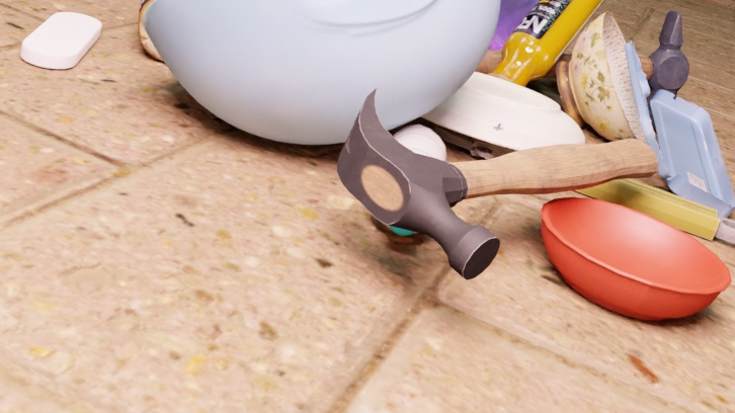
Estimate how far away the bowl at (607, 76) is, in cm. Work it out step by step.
Edge pixels: (598, 15), (624, 139)
Physical size parallel to the image plane ~ 12.8 cm
Size in pixels = sqrt((624 - 598)**2 + (139 - 15)**2) = 127 px
Focal length ~ 930 px
Depth = focal length * physical size / size in pixels = 930 * 12.8 / 127 = 93.7 cm
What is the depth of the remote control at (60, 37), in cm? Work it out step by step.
Edge pixels: (22, 41), (96, 41)
Physical size parallel to the image plane ~ 6.2 cm
Size in pixels = 96 - 22 = 74 px
Depth = focal length * physical size / size in pixels = 930 * 6.2 / 74 = 77.9 cm
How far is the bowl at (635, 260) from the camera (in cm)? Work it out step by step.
Edge pixels: (540, 210), (724, 290)
Physical size parallel to the image plane ~ 12.8 cm
Size in pixels = sqrt((724 - 540)**2 + (290 - 210)**2) = 201 px
Depth = focal length * physical size / size in pixels = 930 * 12.8 / 201 = 59.2 cm
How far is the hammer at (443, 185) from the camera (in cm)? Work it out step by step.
Edge pixels: (355, 118), (655, 173)
Physical size parallel to the image plane ~ 19.9 cm
Size in pixels = sqrt((655 - 355)**2 + (173 - 118)**2) = 305 px
Depth = focal length * physical size / size in pixels = 930 * 19.9 / 305 = 60.7 cm
